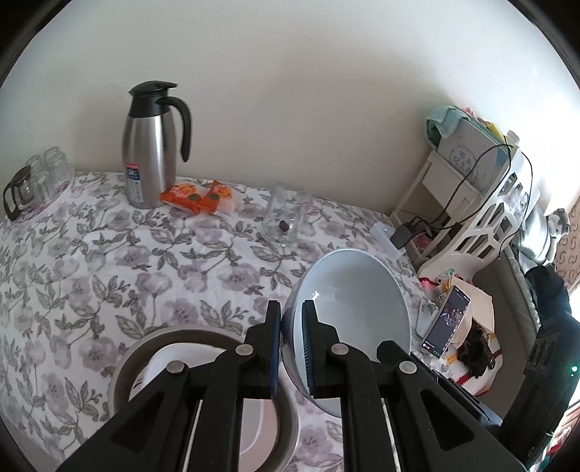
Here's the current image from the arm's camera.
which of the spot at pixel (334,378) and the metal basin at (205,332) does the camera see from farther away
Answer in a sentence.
Of the spot at pixel (334,378) and the metal basin at (205,332), the more distant from the viewpoint is the metal basin at (205,332).
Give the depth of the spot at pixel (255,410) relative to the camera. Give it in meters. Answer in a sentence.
From the viewpoint of this photo, the spot at pixel (255,410) is 0.154 meters away.
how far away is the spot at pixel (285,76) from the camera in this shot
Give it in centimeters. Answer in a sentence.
In this image, the depth of the spot at pixel (285,76) is roughly 39.9 centimeters.
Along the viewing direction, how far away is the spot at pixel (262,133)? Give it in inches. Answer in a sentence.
The spot at pixel (262,133) lies at roughly 19.8 inches from the camera.
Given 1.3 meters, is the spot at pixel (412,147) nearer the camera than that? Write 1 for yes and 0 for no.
1
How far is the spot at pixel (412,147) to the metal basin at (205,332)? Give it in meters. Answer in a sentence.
The vector from the spot at pixel (412,147) to the metal basin at (205,332) has a length of 0.717 meters.
